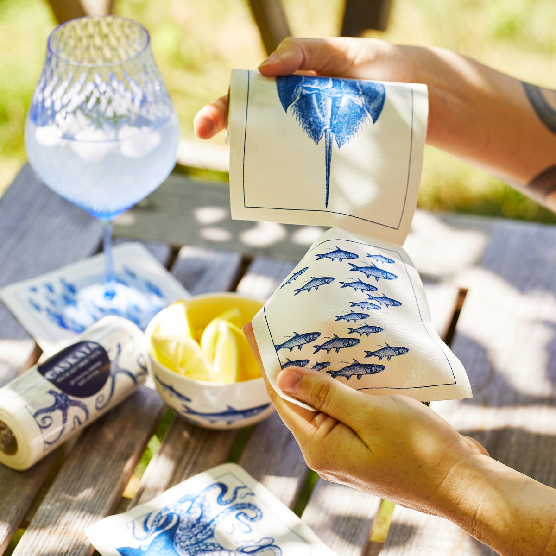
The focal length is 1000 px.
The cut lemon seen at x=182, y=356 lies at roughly 674 mm from the camera.
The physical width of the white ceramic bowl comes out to 91 mm.
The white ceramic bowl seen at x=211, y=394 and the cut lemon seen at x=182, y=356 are 37 mm apart.
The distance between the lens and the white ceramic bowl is 654 mm.
